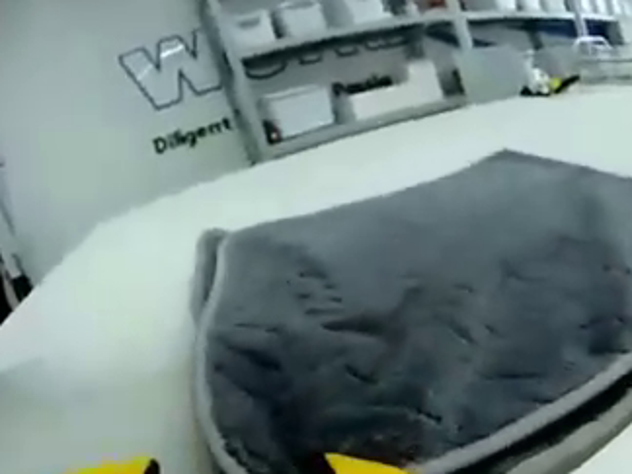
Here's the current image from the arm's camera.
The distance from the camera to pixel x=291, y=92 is 2.37 m.
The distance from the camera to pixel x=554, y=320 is 0.16 m.
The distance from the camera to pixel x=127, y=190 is 2.52 m.
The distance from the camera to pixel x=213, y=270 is 0.31 m.
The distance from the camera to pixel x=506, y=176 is 0.38 m.
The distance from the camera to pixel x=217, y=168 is 2.71 m.
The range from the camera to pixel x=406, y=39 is 2.95 m.
